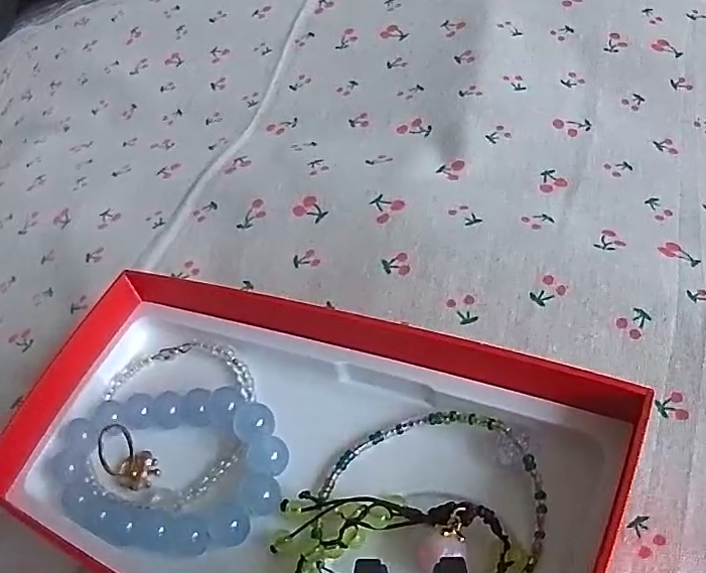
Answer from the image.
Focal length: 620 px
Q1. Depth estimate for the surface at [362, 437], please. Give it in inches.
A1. 6.6 inches

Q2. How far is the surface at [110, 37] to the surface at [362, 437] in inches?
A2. 16.6 inches

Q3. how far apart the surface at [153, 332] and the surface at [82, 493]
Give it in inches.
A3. 2.5 inches

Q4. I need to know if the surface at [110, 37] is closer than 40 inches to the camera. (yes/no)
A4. yes

